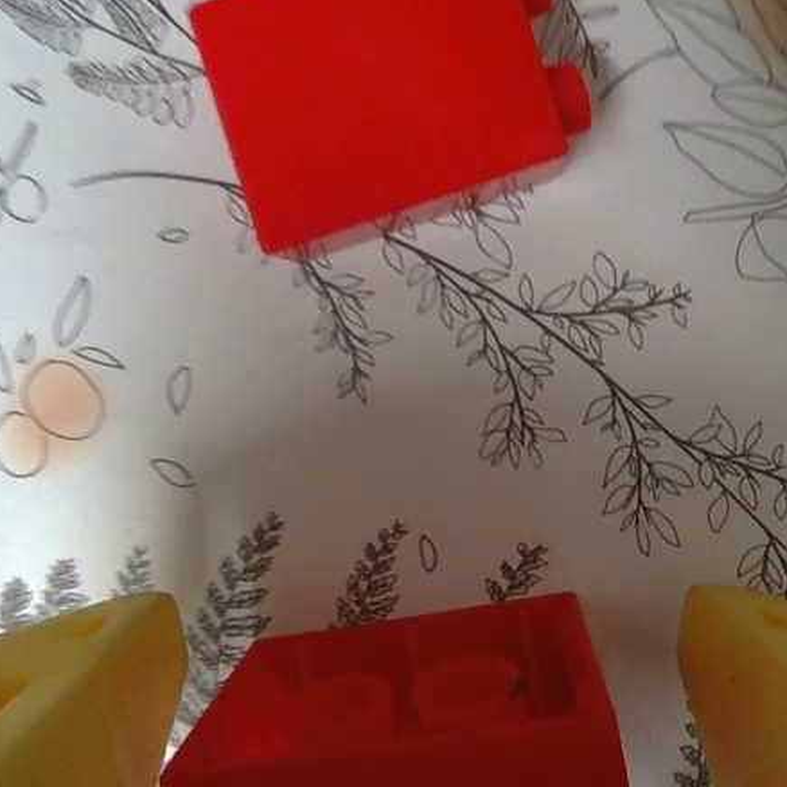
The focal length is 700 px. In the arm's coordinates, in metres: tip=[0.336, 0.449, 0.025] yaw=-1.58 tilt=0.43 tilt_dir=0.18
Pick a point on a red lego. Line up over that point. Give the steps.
Red lego: pixel (477, 696)
Where the gripper would land: (432, 622)
Gap right in the picture ≈ 0.006 m
Gap up in the picture ≈ -0.002 m
Picture right, in the arm's axes = (cos(yaw), sin(yaw)) = (cos(-1.58), sin(-1.58)) = (-0.009, -1.000)
Picture up, in the arm's axes = (-sin(yaw), cos(yaw)) = (1.000, -0.009)
Move = gap right * picture right + gap up * picture up = 0.006 * (-0.009, -1.000) + (-0.002) * (1.000, -0.009) = (-0.002, -0.006) m
New position = tip + move = (0.336, 0.449) + (-0.002, -0.006) = (0.334, 0.443) m
Distance to move = sqrt((-0.002)^2 + (-0.006)^2) = 0.006 m
Lined up before moving (within 0.02 m)? 0.006 < 0.02, so yes
